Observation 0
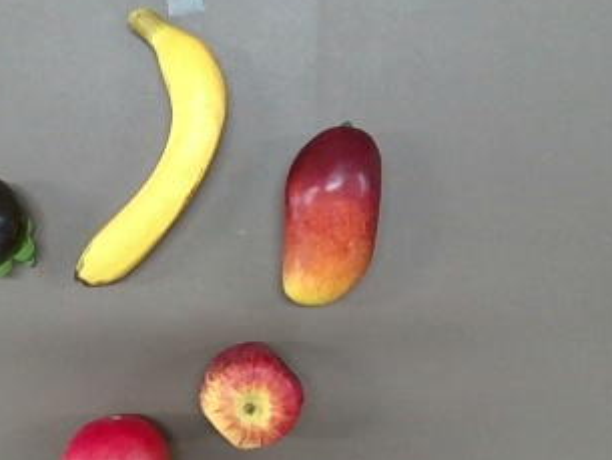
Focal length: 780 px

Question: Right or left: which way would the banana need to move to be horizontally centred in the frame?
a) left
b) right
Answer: b) right

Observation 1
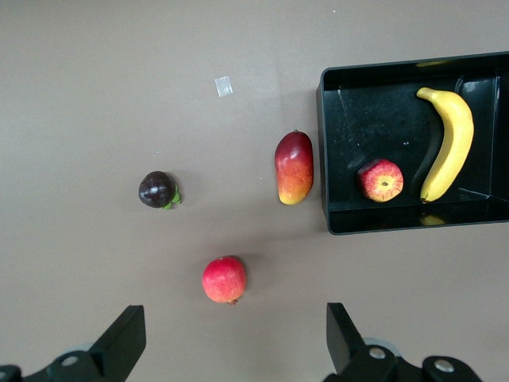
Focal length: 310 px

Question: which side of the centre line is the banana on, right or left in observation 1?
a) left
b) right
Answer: b) right

